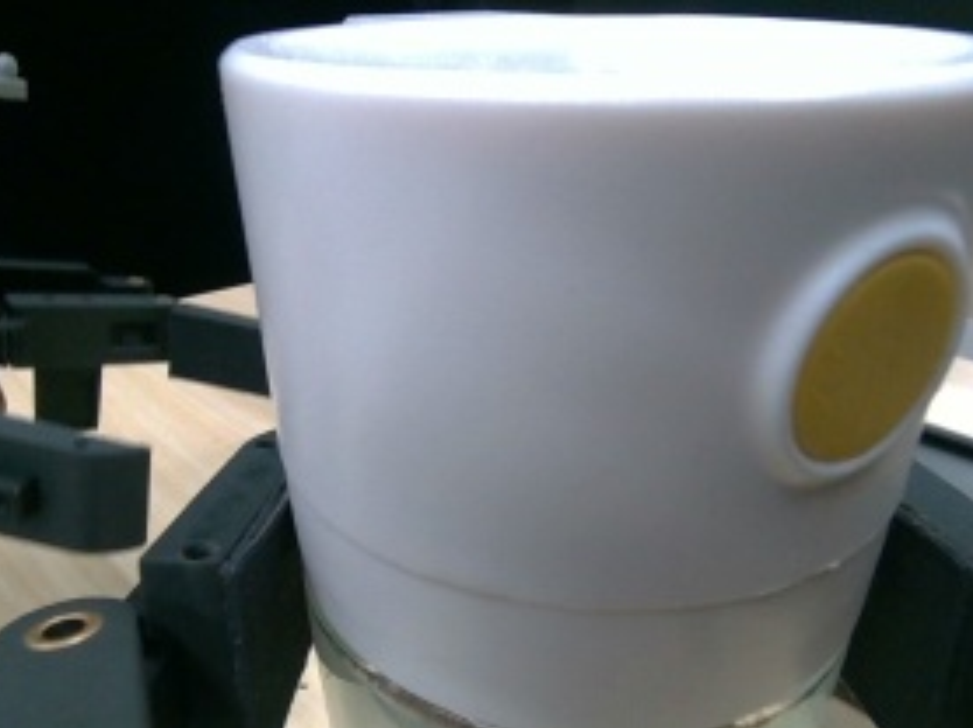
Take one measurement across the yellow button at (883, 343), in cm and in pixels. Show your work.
Physical size: about 1.6 cm
Edge pixels: (808, 456), (942, 255)
Apparent size = sqrt((942 - 808)^2 + (456 - 255)^2) = 242 px
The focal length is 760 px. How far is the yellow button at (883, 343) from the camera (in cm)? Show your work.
Distance = focal length * physical size / apparent size = 760 * 1.6 / 242 = 5.0 cm
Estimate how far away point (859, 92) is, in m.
0.044
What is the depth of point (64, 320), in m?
0.222
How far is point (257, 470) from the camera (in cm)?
8.7
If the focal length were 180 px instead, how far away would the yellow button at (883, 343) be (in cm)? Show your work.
Distance = focal length * physical size / apparent size = 180 * 1.6 / 242 = 1.2 cm
